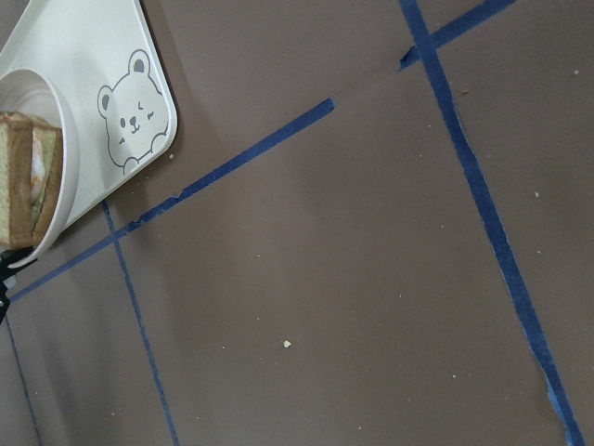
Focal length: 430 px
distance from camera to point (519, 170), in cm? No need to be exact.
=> 24 cm
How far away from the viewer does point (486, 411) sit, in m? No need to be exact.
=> 0.27 m
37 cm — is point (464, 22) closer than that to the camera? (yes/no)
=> yes
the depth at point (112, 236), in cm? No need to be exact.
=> 50 cm
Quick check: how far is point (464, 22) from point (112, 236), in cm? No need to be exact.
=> 42 cm
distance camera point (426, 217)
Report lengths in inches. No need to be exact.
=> 11 in
